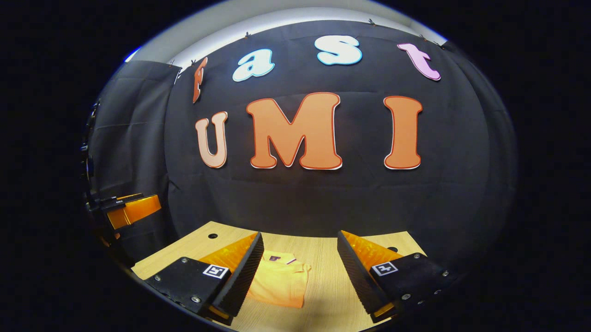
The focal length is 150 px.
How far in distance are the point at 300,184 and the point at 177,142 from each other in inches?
25.30

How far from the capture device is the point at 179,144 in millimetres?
546

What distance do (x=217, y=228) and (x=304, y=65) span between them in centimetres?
94.5

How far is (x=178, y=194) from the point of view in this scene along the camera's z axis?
0.618 meters

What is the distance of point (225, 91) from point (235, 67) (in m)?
0.127

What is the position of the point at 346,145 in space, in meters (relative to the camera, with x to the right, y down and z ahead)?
(0.164, -0.092, 0.458)

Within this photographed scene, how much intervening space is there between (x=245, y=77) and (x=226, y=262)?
60.7cm

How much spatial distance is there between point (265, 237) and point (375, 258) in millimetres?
655

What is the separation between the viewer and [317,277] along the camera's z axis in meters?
0.398

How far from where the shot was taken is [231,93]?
1.510 ft

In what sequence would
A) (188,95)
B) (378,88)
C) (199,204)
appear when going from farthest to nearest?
(199,204) → (188,95) → (378,88)

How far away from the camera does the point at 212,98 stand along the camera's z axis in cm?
48.2

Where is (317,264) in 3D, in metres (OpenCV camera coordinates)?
(0.082, 0.419, 0.464)

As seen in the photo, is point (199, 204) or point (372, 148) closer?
point (372, 148)

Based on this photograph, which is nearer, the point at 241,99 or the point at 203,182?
the point at 241,99

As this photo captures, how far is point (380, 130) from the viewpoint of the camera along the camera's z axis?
0.411m

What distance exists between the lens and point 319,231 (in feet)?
1.990

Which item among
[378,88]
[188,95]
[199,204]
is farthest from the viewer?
[199,204]

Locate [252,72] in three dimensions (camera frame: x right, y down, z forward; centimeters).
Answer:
(-16.6, -41.5, 41.6)

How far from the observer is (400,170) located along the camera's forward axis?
44.0 cm

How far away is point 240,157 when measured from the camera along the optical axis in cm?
55.6

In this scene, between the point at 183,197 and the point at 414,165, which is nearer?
the point at 414,165

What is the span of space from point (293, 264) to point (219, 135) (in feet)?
2.176
